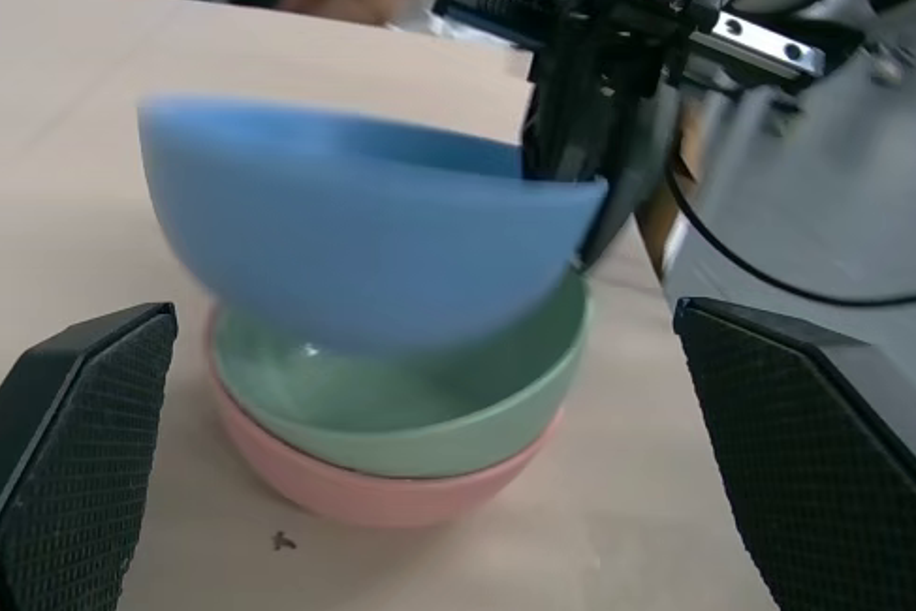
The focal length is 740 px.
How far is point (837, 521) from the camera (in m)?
0.07
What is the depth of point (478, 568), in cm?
25.6
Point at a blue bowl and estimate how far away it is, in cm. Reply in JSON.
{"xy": [290, 249], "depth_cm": 17.3}
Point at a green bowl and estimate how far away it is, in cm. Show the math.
Pixel: (420, 437)
Edge pixels: (237, 403), (576, 368)
Apparent size = sqrt((576 - 237)^2 + (403 - 368)^2) = 341 px
Physical size ≈ 10.2 cm
Distance from the camera = focal length * physical size / apparent size = 740 * 10.2 / 341 = 22.1 cm
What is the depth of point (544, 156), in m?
0.23
